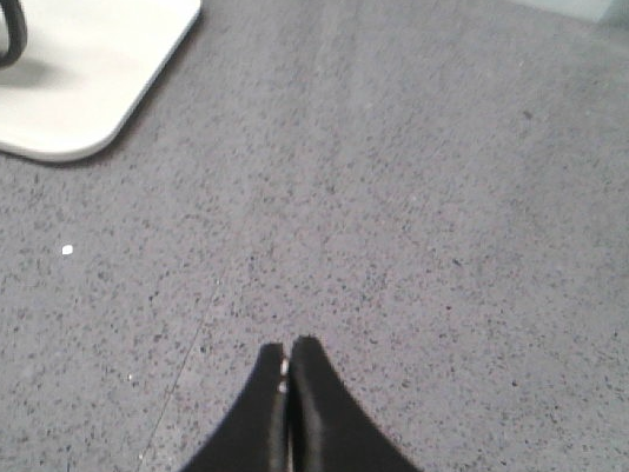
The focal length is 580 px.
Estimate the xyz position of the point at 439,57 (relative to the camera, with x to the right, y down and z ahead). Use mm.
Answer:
(103, -147, 483)

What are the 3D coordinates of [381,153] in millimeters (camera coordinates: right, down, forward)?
(44, -55, 388)

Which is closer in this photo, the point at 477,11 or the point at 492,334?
the point at 492,334

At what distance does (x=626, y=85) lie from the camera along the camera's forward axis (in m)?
0.504

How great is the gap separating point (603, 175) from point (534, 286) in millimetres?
131

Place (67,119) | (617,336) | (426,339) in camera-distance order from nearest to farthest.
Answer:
(426,339) < (617,336) < (67,119)

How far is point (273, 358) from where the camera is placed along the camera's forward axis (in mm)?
104

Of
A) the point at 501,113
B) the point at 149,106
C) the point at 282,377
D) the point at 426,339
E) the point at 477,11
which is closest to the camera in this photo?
the point at 282,377

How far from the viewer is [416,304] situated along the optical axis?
1.019 ft

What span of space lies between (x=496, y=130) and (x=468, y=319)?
0.580ft

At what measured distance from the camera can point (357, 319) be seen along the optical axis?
0.975ft

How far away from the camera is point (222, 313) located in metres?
0.285

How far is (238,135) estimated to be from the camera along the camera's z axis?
37.4cm

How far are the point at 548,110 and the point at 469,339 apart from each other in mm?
238

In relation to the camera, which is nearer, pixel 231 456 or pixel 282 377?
pixel 231 456

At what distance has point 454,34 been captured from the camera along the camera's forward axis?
20.11 inches

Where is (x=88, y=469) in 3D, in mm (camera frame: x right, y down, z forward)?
(-89, 92, 228)

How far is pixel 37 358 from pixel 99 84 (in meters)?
0.203

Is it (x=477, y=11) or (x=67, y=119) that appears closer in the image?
(x=67, y=119)

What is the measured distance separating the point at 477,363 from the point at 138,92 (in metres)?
0.261

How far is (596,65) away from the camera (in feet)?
1.697

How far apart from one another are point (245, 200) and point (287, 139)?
65 millimetres

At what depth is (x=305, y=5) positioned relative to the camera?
1.645 ft
